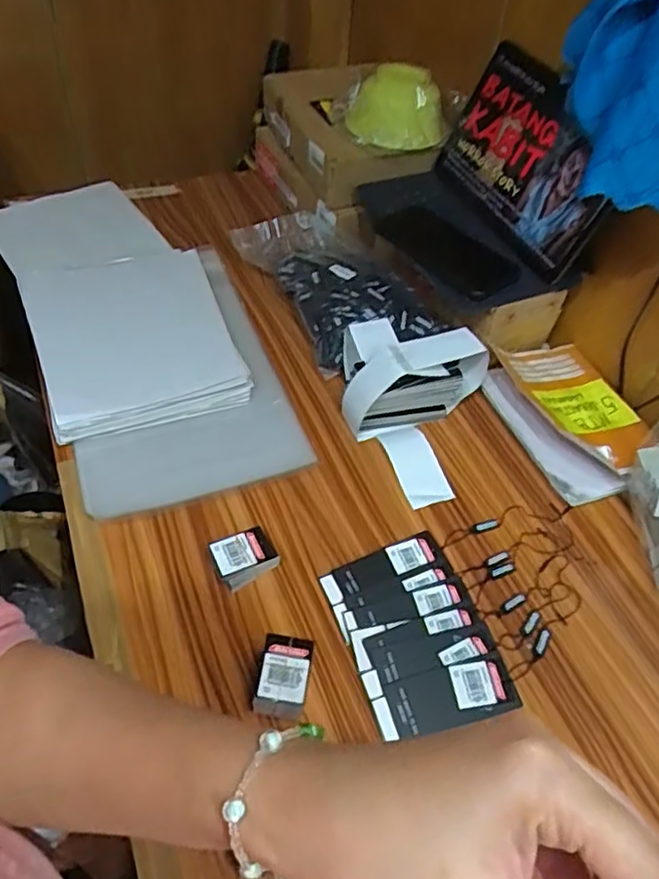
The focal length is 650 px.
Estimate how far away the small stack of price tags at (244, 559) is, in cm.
59.2
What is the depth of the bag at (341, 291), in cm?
83.7
